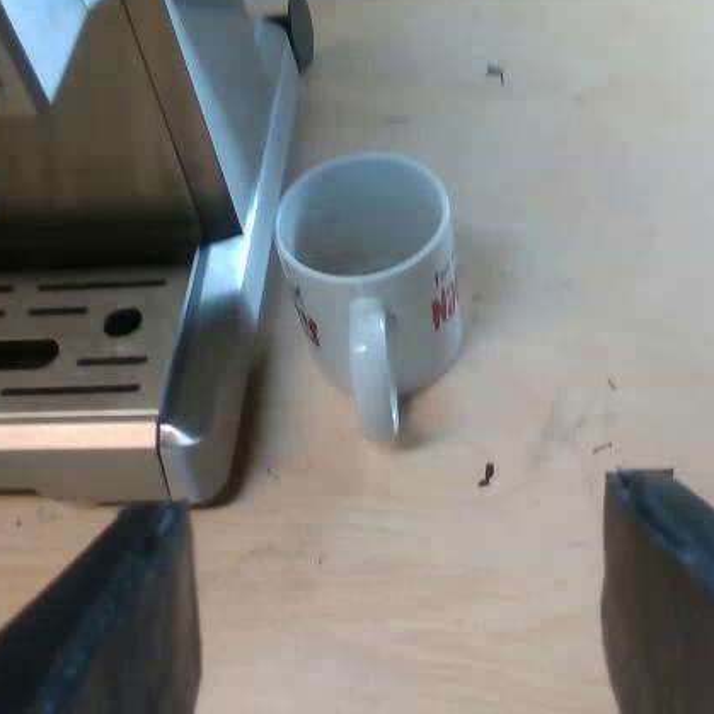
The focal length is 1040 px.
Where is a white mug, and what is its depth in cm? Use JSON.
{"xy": [365, 224], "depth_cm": 52.4}
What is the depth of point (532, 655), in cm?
43.4
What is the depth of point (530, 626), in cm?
44.1
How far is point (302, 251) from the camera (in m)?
0.500
